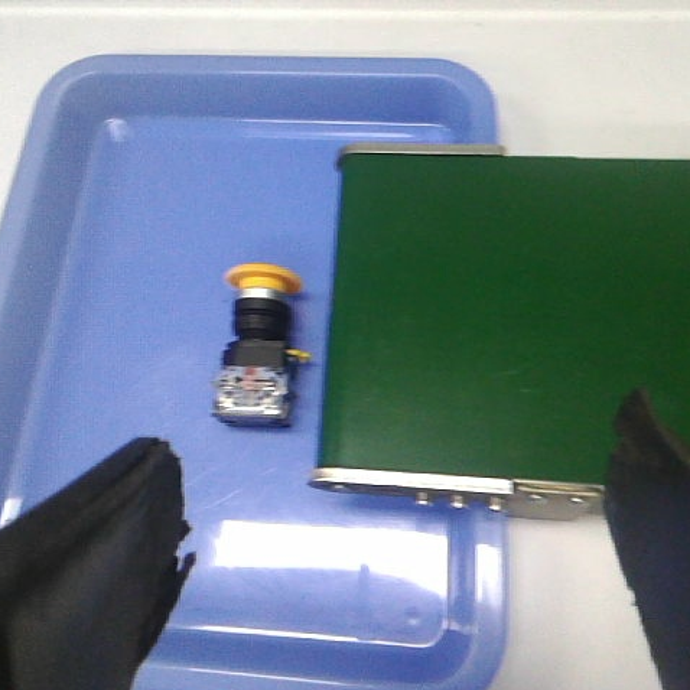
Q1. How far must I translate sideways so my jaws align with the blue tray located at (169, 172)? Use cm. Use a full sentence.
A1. The arm's lateral step to align the jaws with the blue tray located at (169, 172) is 12.2 cm to the left.

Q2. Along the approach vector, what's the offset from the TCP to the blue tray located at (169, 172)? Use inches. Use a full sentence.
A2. The fingertips would draw even with the blue tray located at (169, 172) after a forward move of 12.2 in.

